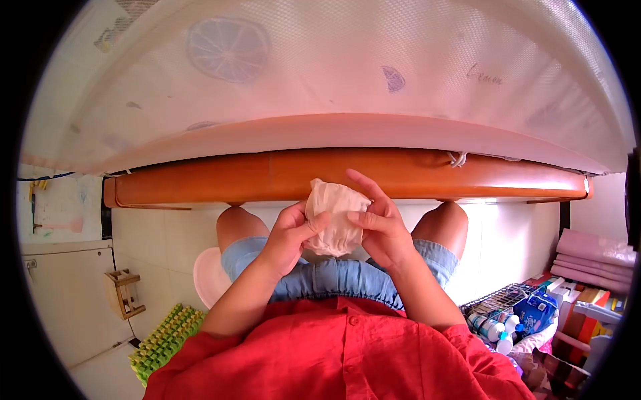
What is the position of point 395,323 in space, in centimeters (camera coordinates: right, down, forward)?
(8.0, 15.2, 21.1)

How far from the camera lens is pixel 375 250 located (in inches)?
10.86

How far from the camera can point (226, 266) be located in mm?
472

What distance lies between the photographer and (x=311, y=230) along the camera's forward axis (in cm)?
24.8

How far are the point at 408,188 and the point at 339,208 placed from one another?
0.567 ft

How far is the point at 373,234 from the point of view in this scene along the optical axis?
0.950ft

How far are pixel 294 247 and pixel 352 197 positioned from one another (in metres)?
0.095

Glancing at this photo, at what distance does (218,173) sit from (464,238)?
0.619 metres

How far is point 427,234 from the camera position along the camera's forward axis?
1.579 ft

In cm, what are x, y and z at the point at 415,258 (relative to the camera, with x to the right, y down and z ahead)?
(11.2, 7.7, 25.0)

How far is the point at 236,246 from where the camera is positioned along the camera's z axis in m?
0.480

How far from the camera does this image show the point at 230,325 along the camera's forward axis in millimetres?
223

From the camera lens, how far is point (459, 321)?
0.781ft

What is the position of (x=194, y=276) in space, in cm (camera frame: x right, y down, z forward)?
(-59.7, 33.6, 71.3)

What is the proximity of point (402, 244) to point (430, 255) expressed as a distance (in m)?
0.263

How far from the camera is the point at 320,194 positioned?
0.862 feet
